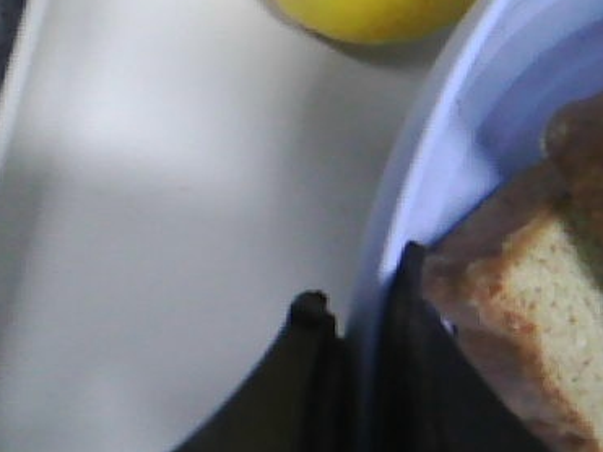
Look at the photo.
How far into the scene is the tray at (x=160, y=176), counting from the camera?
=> 189mm
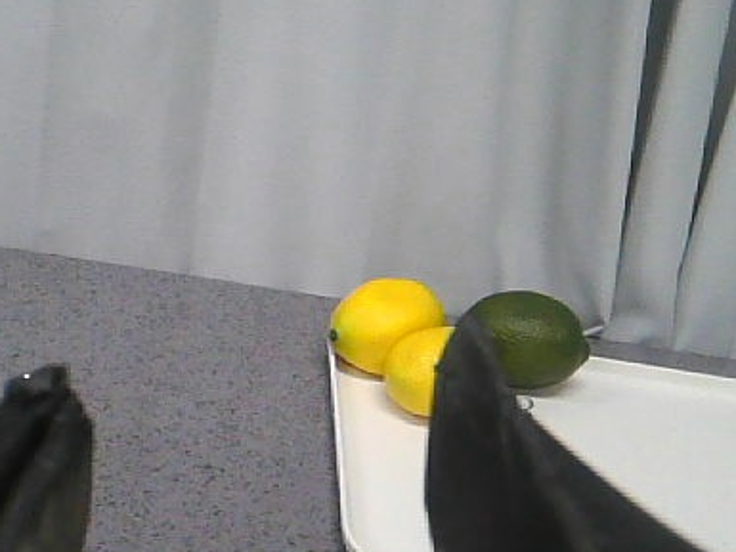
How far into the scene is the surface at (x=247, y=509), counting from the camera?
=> 505mm
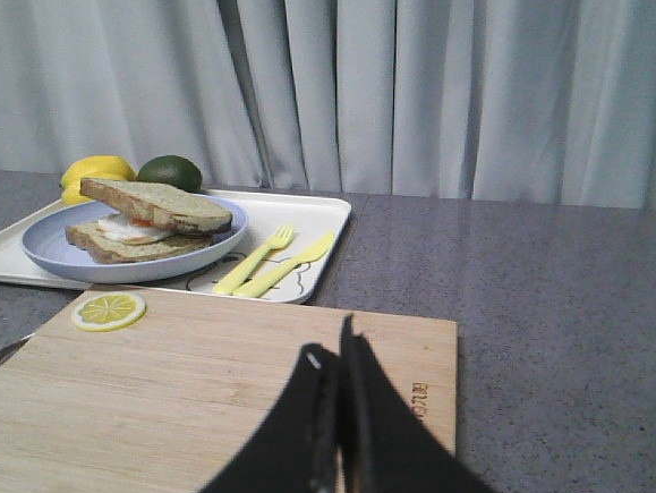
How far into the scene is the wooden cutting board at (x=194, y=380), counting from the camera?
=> 392mm
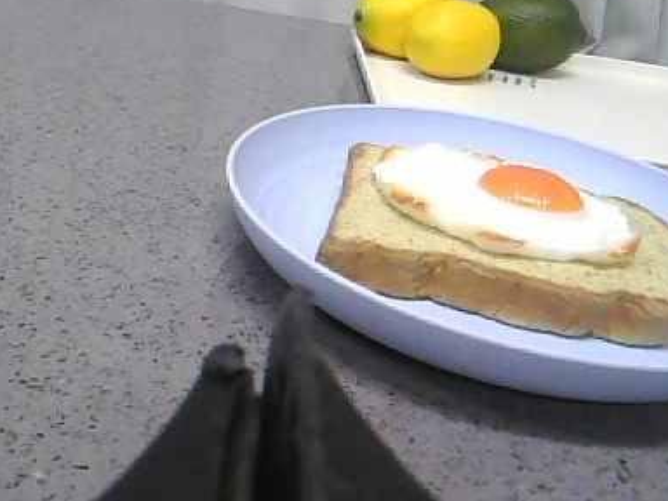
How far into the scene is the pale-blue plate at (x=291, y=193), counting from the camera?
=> 376mm
